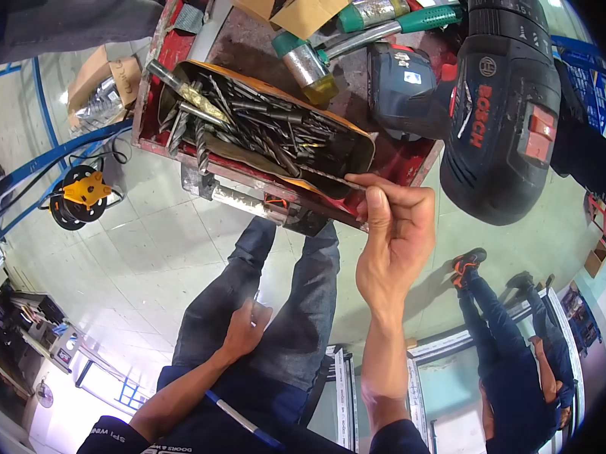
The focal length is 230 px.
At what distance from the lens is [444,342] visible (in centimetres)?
155.7

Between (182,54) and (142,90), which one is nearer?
(142,90)

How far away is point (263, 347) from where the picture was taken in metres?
0.452

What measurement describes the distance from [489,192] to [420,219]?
0.089m

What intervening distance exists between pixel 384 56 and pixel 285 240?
40.20 inches

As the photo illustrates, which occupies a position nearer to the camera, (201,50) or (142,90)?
(142,90)

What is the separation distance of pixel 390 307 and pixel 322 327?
1.121 feet

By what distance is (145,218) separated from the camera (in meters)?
1.069

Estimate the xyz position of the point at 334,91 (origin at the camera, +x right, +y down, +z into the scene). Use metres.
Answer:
(0.037, -0.148, 0.223)

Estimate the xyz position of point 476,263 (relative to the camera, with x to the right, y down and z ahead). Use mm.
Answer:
(1079, 230, 1136)

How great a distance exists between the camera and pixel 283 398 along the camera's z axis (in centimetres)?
38.3

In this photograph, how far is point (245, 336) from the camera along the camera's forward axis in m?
0.398

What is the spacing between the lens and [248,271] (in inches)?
26.43

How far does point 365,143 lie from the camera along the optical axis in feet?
0.904

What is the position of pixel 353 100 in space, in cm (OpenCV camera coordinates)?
(6.6, -15.5, 25.4)

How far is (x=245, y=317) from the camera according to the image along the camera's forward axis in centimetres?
42.2

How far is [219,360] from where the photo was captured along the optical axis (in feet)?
1.196

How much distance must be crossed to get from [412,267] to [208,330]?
0.445 meters

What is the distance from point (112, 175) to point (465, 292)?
7.240 feet

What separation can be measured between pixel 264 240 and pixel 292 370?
0.484 m
